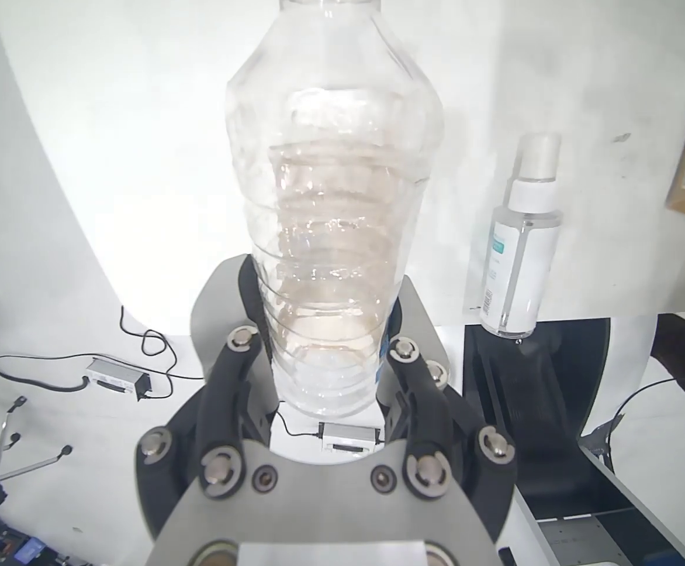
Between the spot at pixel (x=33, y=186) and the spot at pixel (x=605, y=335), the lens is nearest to the spot at pixel (x=605, y=335).
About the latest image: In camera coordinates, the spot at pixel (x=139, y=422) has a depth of 1.358 m.
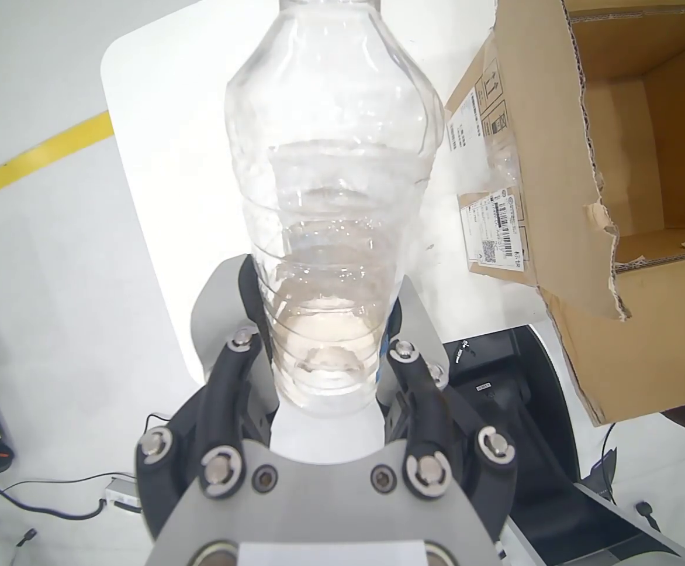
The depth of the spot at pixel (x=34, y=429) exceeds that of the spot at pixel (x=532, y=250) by 0.937 m.
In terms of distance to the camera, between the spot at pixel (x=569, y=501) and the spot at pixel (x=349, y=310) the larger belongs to the spot at pixel (x=569, y=501).
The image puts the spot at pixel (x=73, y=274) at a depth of 1.085 m.
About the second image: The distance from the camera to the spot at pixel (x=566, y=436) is 0.717 m.
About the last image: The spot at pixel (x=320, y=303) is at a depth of 0.089 m.
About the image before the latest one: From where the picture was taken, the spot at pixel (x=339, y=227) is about 0.076 m away.
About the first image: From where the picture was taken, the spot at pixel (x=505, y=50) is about 0.160 m away.
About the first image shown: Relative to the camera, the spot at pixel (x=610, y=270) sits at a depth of 0.225 m.
